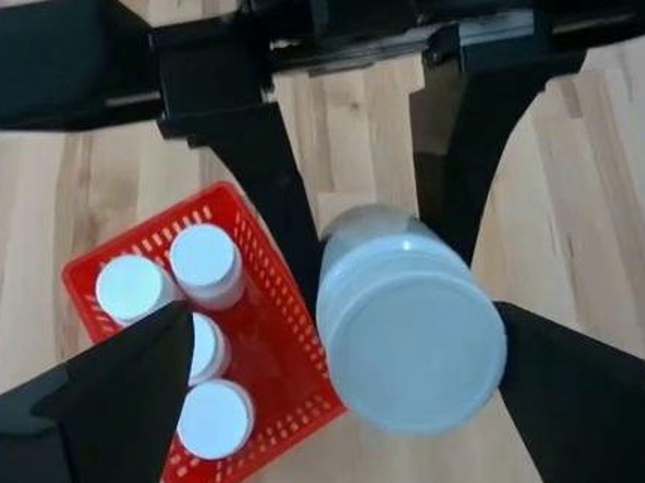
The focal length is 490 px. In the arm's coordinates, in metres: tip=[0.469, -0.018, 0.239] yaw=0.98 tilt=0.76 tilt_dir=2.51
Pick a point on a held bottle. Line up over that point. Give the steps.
Held bottle: at (412, 340)
Where the gripper would land: (342, 322)
Offset right in the image ≈ 0.012 m
Offset up in the image ≈ -0.007 m
Image right, in the arm's axes = (cos(yaw), sin(yaw)) = (cos(0.98), sin(0.98)) = (0.557, 0.830)
Image up, in the arm's axes = (-sin(yaw), cos(yaw)) = (-0.830, 0.557)
Move = offset right × image right + offset up × image up = 0.012 × (0.557, 0.830) + (-0.007) × (-0.830, 0.557) = (0.012, 0.006) m
Goal = tip + move = (0.469, -0.018) + (0.012, 0.006) = (0.481, -0.012) m
Length of the move = √(0.012² + 0.006²) = 0.013 m
Already lined up (within 0.02 m)? 0.013 < 0.02, so yes
